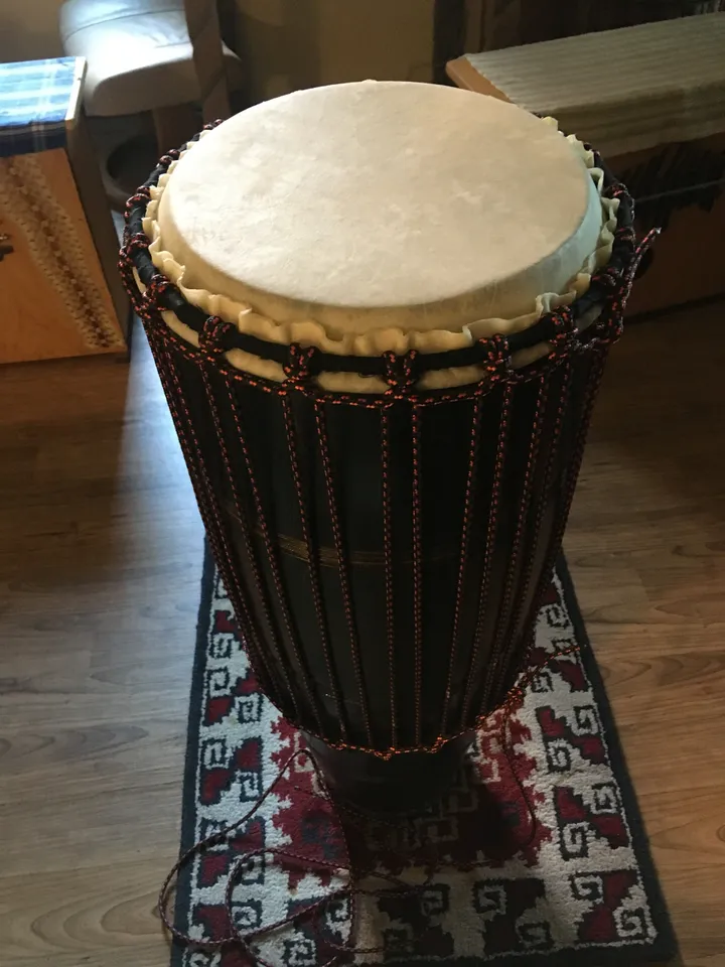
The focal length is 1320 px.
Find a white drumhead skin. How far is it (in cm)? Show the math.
Location: (382, 209)
Endpoints: (158, 209), (599, 209)
Size in the image = 599 - 158 = 441 px
True size ~ 33.1 cm
Depth = focal length * true size / size in the image = 1320 * 33.1 / 441 = 99.1 cm
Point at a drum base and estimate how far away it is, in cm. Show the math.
Location: (389, 776)
Endpoints: (324, 776), (455, 776)
Size in the image = 455 - 324 = 131 px
True size ~ 13.8 cm
Depth = focal length * true size / size in the image = 1320 * 13.8 / 131 = 139.1 cm
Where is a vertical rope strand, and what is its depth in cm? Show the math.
Location: (212, 519)
Endpoints: (149, 322), (294, 712)
Size in the image = sqrt((294 - 149)**2 + (712 - 322)**2) = 416 px
True size ~ 36.2 cm
Depth = focal length * true size / size in the image = 1320 * 36.2 / 416 = 114.9 cm
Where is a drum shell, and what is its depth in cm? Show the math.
Location: (390, 551)
Endpoints: (152, 346), (535, 615)
Size in the image = sqrt((535 - 152)**2 + (615 - 346)**2) = 468 px
True size ~ 37.4 cm
Depth = focal length * true size / size in the image = 1320 * 37.4 / 468 = 105.5 cm
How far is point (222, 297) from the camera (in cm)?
93.8
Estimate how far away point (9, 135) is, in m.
1.79
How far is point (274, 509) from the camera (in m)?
1.04
